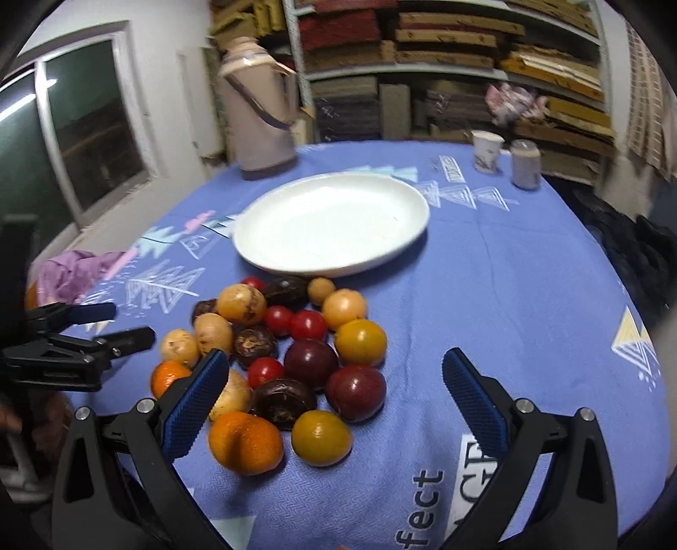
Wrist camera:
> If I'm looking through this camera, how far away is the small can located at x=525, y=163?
35.7 centimeters.
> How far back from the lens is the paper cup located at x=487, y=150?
43.1 centimeters.
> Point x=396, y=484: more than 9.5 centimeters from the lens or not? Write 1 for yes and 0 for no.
1
